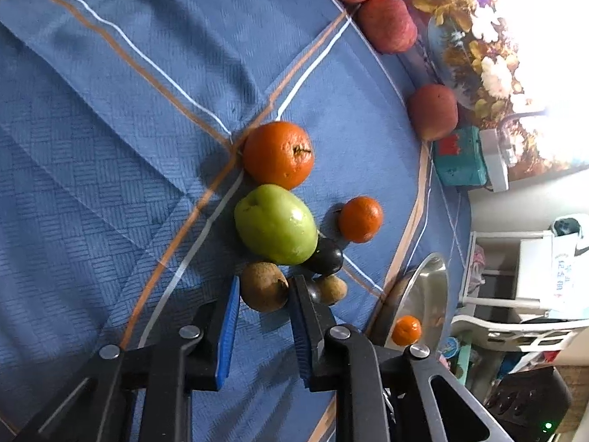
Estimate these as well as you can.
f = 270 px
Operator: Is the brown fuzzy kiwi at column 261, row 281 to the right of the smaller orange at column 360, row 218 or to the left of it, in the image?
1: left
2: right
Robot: 1
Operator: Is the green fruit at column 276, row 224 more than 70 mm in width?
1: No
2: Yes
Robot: 1
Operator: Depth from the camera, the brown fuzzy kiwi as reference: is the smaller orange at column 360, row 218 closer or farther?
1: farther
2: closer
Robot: 1
